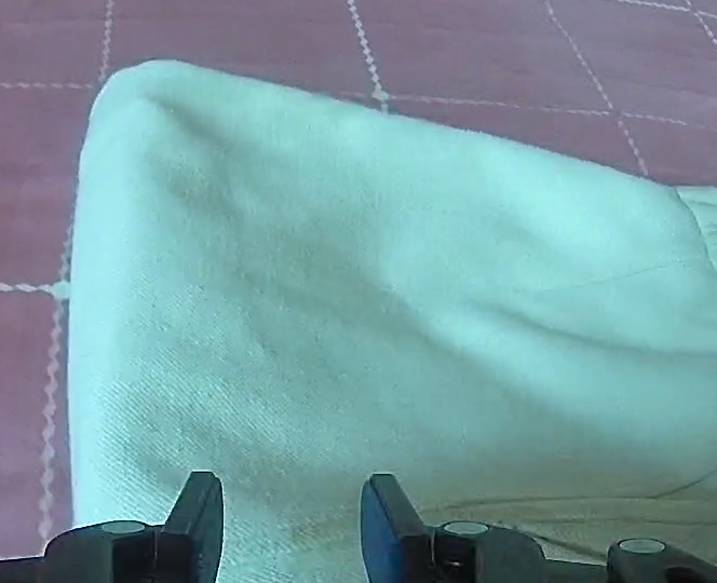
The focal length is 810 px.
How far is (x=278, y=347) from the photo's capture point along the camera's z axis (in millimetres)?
265

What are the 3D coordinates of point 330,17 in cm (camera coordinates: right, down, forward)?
(-1.5, -16.8, 48.0)

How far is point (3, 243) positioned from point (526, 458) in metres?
0.223

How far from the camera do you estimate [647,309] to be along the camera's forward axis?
32.8cm

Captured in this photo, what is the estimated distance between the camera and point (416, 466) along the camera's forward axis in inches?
9.69

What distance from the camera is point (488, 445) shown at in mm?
259

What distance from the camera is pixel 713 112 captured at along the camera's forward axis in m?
0.514

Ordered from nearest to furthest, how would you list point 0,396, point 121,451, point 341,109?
point 121,451, point 0,396, point 341,109

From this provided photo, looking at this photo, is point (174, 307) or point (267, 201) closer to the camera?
point (174, 307)

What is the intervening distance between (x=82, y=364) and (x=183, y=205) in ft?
0.250

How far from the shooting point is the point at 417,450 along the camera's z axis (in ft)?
0.822

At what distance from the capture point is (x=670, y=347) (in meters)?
0.316

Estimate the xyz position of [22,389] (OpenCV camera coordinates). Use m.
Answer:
(-0.119, 0.035, 0.269)

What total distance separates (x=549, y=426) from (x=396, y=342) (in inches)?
2.37

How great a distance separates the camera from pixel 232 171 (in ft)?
1.046

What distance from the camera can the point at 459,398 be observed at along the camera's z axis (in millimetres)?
269

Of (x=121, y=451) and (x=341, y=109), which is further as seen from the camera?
(x=341, y=109)

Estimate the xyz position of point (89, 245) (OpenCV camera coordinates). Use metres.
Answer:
(-0.102, -0.018, 0.295)

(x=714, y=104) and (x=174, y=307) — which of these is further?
(x=714, y=104)

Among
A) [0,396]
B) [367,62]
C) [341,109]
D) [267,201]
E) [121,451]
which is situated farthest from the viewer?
[367,62]

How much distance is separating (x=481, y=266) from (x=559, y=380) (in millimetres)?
58

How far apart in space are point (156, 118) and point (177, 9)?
0.161 meters

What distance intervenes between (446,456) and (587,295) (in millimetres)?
110
